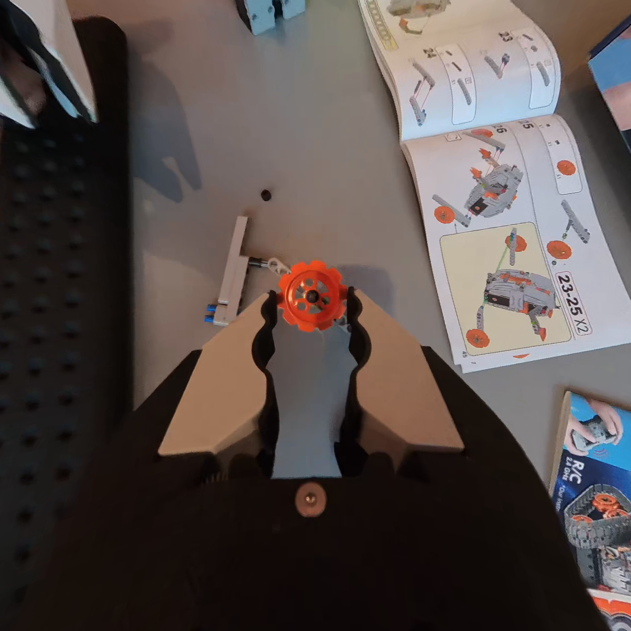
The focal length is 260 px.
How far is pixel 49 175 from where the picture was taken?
204 mm

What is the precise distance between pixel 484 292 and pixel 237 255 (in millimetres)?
184

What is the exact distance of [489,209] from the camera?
7.76 inches

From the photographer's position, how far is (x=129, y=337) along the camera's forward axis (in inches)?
7.78

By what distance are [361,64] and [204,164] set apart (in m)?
0.16

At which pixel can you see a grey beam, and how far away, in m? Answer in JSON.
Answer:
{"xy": [234, 269], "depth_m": 0.199}

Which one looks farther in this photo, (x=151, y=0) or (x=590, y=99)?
(x=151, y=0)

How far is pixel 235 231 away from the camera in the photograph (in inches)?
8.01

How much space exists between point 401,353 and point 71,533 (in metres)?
0.09

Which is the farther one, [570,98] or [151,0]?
[151,0]

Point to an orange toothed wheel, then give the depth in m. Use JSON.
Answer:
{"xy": [310, 296], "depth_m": 0.143}

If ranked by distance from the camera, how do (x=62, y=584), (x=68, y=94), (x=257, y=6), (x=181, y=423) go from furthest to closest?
(x=257, y=6), (x=68, y=94), (x=181, y=423), (x=62, y=584)

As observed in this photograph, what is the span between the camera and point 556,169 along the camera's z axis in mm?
198

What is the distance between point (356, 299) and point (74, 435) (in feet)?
0.64

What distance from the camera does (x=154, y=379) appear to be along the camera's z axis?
0.19 m

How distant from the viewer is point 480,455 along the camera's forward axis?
0.06m

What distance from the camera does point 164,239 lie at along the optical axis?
21.3 cm

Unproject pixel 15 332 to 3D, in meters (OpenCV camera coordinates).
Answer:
(-0.205, 0.011, 0.181)

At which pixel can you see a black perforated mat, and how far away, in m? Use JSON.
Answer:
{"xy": [51, 273], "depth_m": 0.188}

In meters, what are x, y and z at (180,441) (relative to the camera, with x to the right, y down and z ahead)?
(-0.033, 0.031, 0.064)
